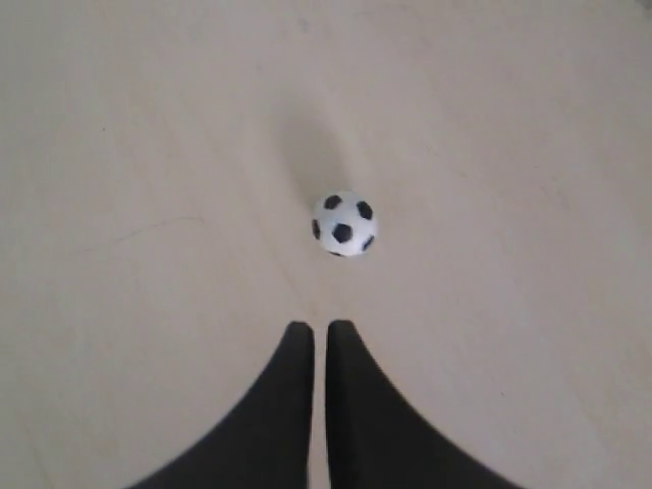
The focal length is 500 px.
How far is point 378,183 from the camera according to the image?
0.288m

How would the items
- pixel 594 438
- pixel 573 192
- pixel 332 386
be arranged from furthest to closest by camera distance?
pixel 573 192
pixel 594 438
pixel 332 386

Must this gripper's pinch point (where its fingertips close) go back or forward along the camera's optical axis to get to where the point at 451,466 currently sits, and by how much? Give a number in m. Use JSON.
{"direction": "back", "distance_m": 0.056}

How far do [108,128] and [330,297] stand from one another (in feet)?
0.539

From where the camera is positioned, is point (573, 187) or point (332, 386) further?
point (573, 187)

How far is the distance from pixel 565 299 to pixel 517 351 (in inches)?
1.56

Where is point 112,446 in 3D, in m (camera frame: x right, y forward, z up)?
(-0.108, 0.258, -0.113)

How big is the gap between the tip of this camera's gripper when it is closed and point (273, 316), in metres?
0.155

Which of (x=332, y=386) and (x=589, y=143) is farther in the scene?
(x=589, y=143)

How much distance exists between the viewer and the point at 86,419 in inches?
10.29

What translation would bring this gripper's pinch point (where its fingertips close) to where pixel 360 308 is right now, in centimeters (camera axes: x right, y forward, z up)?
(2.0, 15.2, -1.4)

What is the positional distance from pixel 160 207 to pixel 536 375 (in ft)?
0.730

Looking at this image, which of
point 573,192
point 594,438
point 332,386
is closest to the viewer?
point 332,386

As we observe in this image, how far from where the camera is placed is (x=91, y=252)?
0.281 metres

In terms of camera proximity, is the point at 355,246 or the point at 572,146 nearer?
the point at 355,246

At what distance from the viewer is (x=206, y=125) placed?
0.978 feet

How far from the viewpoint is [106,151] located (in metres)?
0.295

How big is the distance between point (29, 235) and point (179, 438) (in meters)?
0.140

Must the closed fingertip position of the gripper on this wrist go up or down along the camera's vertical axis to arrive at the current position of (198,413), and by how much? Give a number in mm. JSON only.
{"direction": "down", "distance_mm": 66}

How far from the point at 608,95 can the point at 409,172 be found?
0.418ft

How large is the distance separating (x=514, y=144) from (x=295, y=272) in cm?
14.6

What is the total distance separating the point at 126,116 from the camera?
11.81 inches

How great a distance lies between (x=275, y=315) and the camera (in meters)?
0.272

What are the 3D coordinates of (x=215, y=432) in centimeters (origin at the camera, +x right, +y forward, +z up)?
(-1.5, 7.2, -3.0)

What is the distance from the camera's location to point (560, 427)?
0.256 meters

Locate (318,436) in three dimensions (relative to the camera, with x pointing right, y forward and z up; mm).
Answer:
(-1, 110, -46)

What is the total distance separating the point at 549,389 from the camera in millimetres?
260
